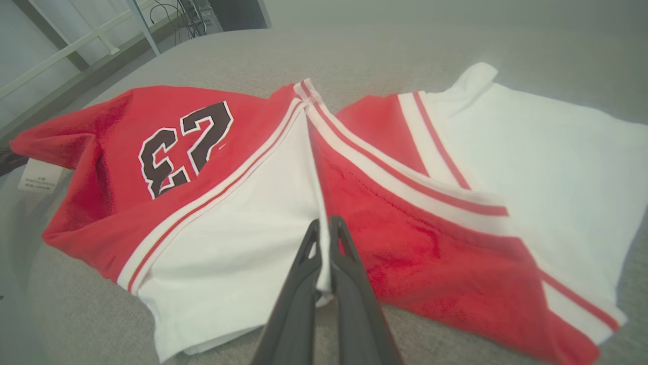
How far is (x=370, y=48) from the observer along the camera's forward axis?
265 millimetres

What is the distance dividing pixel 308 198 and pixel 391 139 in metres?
0.06

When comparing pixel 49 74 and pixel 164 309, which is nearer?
pixel 164 309

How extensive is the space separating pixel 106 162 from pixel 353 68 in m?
0.25

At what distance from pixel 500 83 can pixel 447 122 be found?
67 mm

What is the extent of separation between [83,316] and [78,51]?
1.66 m

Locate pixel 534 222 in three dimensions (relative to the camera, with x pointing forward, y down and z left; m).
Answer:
(0.108, 0.018, -0.095)

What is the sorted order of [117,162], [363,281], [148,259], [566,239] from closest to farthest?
[363,281], [566,239], [148,259], [117,162]

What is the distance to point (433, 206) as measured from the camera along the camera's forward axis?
101 millimetres

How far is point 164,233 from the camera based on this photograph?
0.466 feet

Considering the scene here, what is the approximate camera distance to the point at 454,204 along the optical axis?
0.316 feet

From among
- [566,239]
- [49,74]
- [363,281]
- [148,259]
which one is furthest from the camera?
[49,74]

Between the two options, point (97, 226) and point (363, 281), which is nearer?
point (363, 281)

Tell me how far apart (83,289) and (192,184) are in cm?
12.5

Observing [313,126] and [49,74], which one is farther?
[49,74]

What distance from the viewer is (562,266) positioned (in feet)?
0.31

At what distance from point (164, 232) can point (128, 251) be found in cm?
2.5

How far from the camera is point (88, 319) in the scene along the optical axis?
166 mm

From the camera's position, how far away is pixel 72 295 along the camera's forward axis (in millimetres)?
183

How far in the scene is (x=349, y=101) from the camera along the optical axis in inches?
8.24

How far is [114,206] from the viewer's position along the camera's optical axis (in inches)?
7.54

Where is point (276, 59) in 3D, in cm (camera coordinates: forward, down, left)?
(31.7, -15.7, 5.8)

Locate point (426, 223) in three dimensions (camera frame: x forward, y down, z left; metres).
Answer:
(0.102, 0.017, -0.043)
